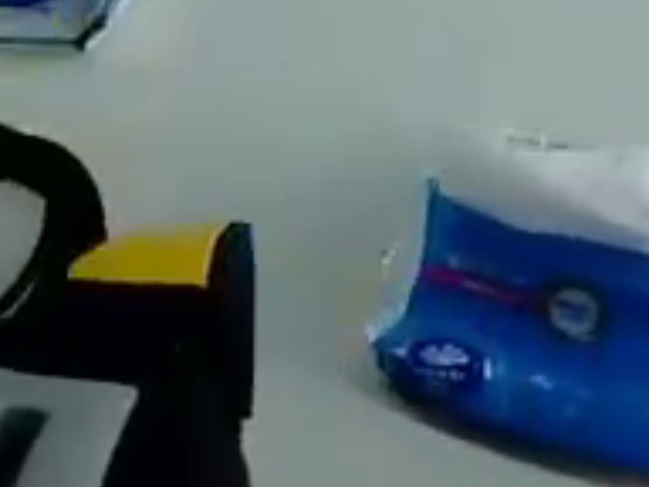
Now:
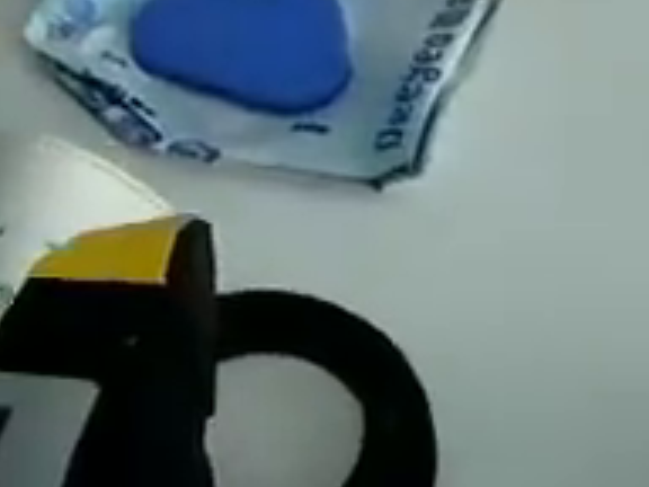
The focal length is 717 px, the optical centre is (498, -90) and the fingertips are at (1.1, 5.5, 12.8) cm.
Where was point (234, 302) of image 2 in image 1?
out of view
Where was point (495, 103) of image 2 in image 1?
out of view
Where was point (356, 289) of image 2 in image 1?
[56, 124]
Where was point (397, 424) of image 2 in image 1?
[67, 217]
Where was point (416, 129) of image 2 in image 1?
out of view
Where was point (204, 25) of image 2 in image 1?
out of view
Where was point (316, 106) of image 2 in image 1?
out of view
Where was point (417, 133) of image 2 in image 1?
out of view
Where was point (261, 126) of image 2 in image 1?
[3, 13]
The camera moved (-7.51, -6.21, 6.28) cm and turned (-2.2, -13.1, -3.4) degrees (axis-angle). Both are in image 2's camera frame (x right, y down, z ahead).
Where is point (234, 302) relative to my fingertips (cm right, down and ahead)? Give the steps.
Same point in image 1: out of view, so can't triangulate
Depth: about 20.5 cm
Right of the camera: about -9.0 cm
Down from the camera: about 13.3 cm
Offset = (right, down, depth) - fingertips = (-9.0, 13.3, 20.5) - (1.1, 5.5, 12.8) = (-10.1, 7.8, 7.7) cm
Would the fingertips close on that exact spot? no
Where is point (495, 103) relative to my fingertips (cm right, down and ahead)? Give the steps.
Same point in image 1: out of view, so can't triangulate
Depth: about 29.1 cm
Right of the camera: about -0.1 cm
Down from the camera: about 8.0 cm
Offset = (right, down, depth) - fingertips = (-0.1, 8.0, 29.1) - (1.1, 5.5, 12.8) = (-1.2, 2.5, 16.3) cm
Would the fingertips close on that exact spot? no
